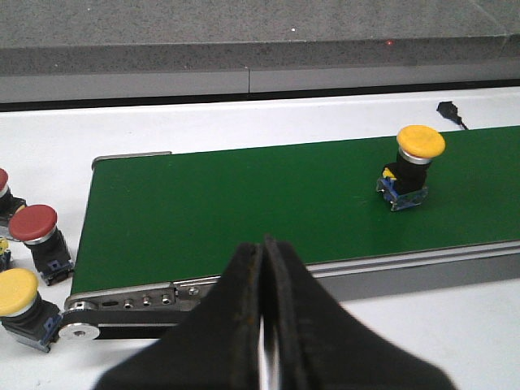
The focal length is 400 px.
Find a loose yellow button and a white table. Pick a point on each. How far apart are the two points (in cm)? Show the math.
Loose yellow button: at (20, 305), depth ≈ 29.2 cm
White table: at (203, 122), depth ≈ 56.5 cm
Difference across the image ≈ 19.5 cm
Depth difference = 56.5 − 29.2 = 27.3 cm
Straight-line distance = √(difference across the image² + depth difference²) = √(19.5² + 27.3²) = 33.5 cm
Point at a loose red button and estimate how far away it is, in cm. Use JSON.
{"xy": [39, 236], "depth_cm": 33.7}
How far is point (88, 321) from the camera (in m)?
0.288
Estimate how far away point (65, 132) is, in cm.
53.6
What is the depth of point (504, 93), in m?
0.643
